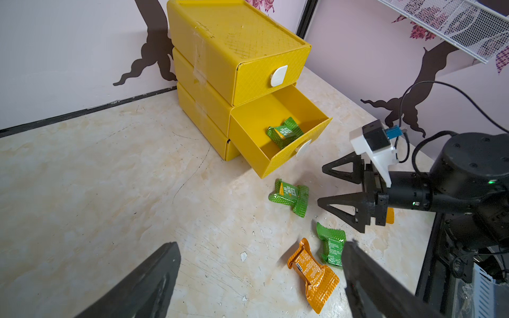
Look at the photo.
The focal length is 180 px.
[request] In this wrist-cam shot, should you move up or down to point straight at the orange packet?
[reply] Down, in its own frame.
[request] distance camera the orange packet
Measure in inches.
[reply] That's 11.9in.
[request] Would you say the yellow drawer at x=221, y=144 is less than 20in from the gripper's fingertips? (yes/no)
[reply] yes
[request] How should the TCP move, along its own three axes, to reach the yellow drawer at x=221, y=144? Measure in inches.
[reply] Shift 2.8in left, 2.6in down and 10.9in forward.
